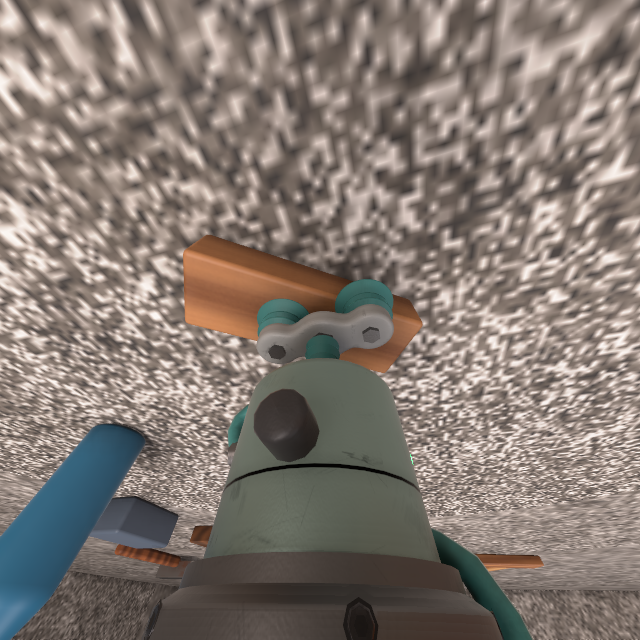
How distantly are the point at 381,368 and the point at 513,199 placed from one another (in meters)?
0.122

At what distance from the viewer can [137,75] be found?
0.096m

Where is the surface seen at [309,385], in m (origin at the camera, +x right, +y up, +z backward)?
(-0.003, -0.018, -0.061)

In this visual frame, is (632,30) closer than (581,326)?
Yes

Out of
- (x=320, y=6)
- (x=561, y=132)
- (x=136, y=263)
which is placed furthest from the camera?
(x=136, y=263)

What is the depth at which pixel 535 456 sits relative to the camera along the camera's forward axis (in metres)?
0.304

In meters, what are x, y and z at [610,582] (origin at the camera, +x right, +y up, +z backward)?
(1.442, -1.303, -1.116)

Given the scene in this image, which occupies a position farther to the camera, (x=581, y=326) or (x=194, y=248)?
(x=581, y=326)

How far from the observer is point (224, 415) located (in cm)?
25.7

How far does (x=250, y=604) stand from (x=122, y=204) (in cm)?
17.4

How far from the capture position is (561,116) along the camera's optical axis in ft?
0.331

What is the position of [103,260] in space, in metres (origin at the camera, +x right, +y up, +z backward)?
(-0.141, 0.039, -0.147)

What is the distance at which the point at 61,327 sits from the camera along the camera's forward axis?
182 mm

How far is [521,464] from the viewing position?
0.320 m

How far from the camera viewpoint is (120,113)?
10.3 centimetres

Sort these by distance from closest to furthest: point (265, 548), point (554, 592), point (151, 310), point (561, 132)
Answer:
point (265, 548)
point (561, 132)
point (151, 310)
point (554, 592)

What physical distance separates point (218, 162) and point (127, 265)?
0.094 meters

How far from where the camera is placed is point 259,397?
66mm

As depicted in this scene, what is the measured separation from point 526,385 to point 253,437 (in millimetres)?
268

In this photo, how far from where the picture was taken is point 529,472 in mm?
336

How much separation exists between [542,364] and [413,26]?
0.806 feet

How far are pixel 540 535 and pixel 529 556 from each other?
28.9 centimetres
